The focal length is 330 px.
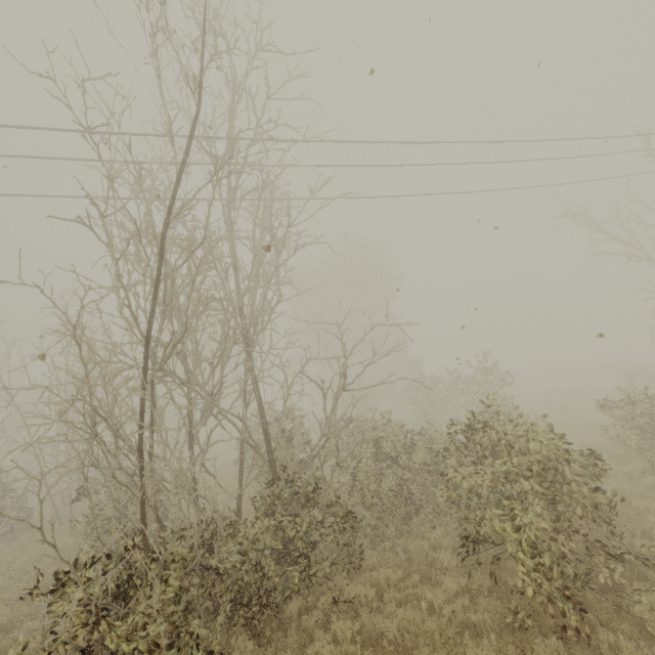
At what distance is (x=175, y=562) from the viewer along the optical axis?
495cm

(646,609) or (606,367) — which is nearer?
(646,609)

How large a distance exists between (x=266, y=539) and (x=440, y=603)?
331 cm

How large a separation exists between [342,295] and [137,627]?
30.4 meters

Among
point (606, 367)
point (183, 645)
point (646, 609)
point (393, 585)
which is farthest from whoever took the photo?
point (606, 367)

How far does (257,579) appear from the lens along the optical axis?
5.96 m

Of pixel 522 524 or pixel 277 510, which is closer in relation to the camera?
pixel 522 524

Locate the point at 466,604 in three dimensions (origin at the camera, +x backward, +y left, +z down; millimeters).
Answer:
(-5723, -2423, 4837)

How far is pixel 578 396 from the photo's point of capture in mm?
22141

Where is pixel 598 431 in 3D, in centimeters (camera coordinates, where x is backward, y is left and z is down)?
(-1294, -1069, 410)

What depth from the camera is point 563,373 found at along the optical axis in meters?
30.9

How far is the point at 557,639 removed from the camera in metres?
4.63

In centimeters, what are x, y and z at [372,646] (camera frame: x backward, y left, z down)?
(-545, -74, 531)

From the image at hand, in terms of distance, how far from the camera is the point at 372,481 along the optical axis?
28.6ft

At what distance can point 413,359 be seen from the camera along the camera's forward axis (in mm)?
29516

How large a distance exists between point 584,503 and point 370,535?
4.88 meters

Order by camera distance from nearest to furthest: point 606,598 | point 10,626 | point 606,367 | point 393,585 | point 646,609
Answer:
point 646,609 → point 606,598 → point 393,585 → point 10,626 → point 606,367

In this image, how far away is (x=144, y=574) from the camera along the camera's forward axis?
4625mm

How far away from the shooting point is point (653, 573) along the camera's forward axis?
5531 mm

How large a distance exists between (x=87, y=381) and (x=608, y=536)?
358 inches

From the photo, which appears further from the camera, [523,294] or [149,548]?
[523,294]
